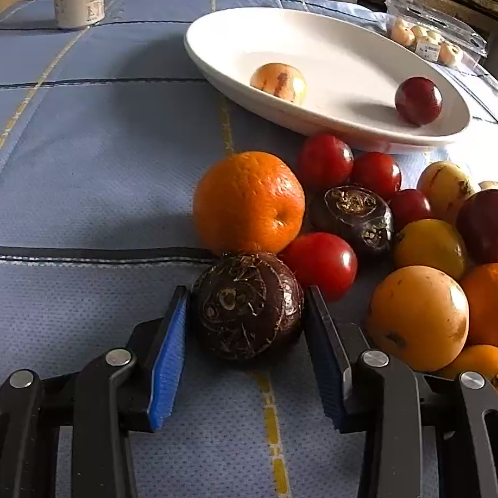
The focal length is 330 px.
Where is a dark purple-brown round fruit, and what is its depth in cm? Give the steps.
Pixel: (247, 317)
Endpoints: (193, 310), (302, 304)
Apparent span = √((302 − 193)² + (310 − 304)²) = 109 px
Physical span ≈ 3.7 cm
Depth = focal length × physical span / apparent span = 330 × 3.7 / 109 = 11.2 cm
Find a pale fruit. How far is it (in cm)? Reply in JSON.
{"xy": [278, 84], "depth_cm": 19.7}
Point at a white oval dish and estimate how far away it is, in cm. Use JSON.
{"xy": [333, 58], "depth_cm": 32.4}
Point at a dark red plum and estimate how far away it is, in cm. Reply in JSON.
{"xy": [418, 100], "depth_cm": 22.7}
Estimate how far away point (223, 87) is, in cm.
20.0
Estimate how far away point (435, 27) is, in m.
0.45
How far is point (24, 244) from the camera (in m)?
0.14
